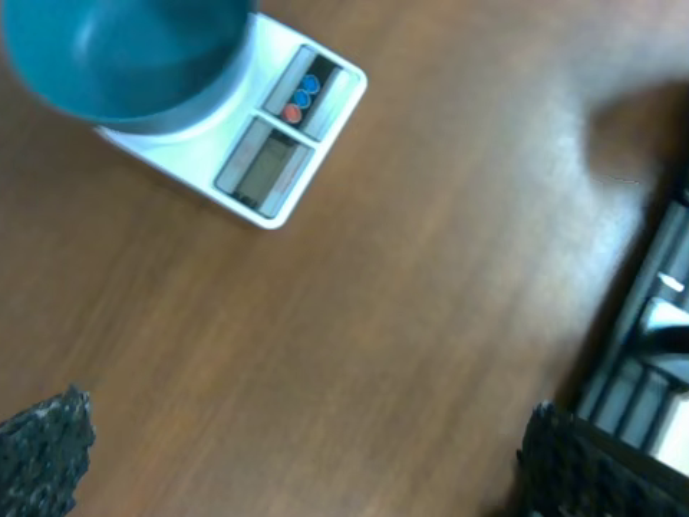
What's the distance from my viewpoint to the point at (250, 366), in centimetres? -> 35.6 cm
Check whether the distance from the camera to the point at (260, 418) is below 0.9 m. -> yes
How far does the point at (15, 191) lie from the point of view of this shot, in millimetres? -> 371 mm
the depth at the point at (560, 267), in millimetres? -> 381 mm
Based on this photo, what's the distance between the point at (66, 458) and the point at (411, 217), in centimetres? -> 32.5 cm
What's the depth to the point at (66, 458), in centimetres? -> 8.3 cm
